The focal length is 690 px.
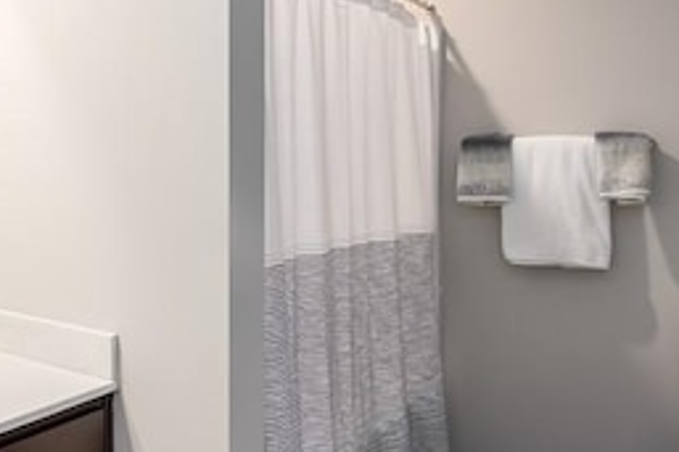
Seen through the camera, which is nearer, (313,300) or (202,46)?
(202,46)

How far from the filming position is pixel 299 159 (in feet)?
6.11

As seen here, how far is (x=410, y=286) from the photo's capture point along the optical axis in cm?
250

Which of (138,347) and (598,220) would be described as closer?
(138,347)

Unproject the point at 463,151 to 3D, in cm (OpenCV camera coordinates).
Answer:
(43, -28, 259)

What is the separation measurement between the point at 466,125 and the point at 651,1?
0.72 meters

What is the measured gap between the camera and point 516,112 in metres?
2.63

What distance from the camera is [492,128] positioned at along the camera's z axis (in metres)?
2.66

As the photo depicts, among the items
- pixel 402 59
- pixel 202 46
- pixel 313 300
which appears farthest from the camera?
pixel 402 59

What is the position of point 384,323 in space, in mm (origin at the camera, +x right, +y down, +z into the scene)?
(124, 309, 2317)

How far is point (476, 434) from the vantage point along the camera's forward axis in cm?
279

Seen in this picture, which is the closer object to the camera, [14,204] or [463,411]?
[14,204]

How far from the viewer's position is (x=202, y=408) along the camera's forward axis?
1.38 meters

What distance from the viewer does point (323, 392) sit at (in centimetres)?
194

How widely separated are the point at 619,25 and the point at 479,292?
1057 mm

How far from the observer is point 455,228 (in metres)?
2.76

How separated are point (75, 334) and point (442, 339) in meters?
1.65

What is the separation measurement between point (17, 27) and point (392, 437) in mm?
1714

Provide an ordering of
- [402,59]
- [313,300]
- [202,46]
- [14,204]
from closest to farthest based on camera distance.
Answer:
[202,46] < [14,204] < [313,300] < [402,59]

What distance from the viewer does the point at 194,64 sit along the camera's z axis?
4.33 ft

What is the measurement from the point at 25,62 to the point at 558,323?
6.56 feet

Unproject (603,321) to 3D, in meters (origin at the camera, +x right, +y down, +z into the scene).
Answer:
(0.88, 0.31, 2.57)

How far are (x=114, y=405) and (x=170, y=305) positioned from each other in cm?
28
